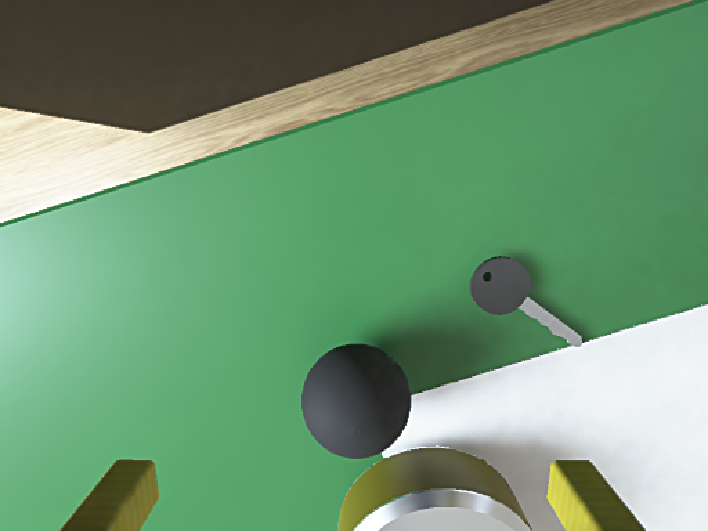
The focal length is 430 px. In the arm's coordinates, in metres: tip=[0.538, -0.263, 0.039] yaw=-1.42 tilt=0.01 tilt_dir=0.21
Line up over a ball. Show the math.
Ball: at (356, 401)
Where the gripper would land: (353, 404)
Error right in the picture ≈ 0.001 m
Error up in the picture ≈ 0.001 m
Picture right, in the arm's axes = (cos(yaw), sin(yaw)) = (cos(-1.42), sin(-1.42)) = (0.150, -0.989)
Picture up, in the arm's axes = (-sin(yaw), cos(yaw)) = (0.989, 0.150)
Move = error right × picture right + error up × picture up = 0.001 × (0.150, -0.989) + 0.001 × (0.989, 0.150) = (0.001, -0.001) m
Target = tip + move = (0.538, -0.263) + (0.001, -0.001) = (0.539, -0.264) m
Distance to move = √(0.001² + (-0.001)²) = 0.001 m
Lined up already (within 0.02 m)? 0.001 < 0.02, so yes
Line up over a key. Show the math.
Key: at (513, 295)
Where the gripper would land: (353, 404)
Error right in the picture ≈ 0.067 m
Error up in the picture ≈ 0.027 m
Picture right, in the arm's axes = (cos(yaw), sin(yaw)) = (cos(-1.42), sin(-1.42)) = (0.150, -0.989)
Picture up, in the arm's axes = (-sin(yaw), cos(yaw)) = (0.989, 0.150)
Move = error right × picture right + error up × picture up = 0.067 × (0.150, -0.989) + 0.027 × (0.989, 0.150) = (0.037, -0.062) m
Target = tip + move = (0.538, -0.263) + (0.037, -0.062) = (0.575, -0.325) m
Distance to move = √(0.037² + (-0.062)²) = 0.072 m
Lined up already (within 0.02 m)? 0.072 ≥ 0.02, so no
